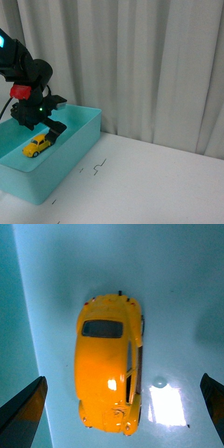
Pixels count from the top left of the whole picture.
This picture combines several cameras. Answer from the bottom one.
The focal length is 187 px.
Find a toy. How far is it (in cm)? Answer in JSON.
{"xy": [108, 361], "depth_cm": 10.3}
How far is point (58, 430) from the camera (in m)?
0.184
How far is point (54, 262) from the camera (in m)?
0.144
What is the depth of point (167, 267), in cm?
12.4
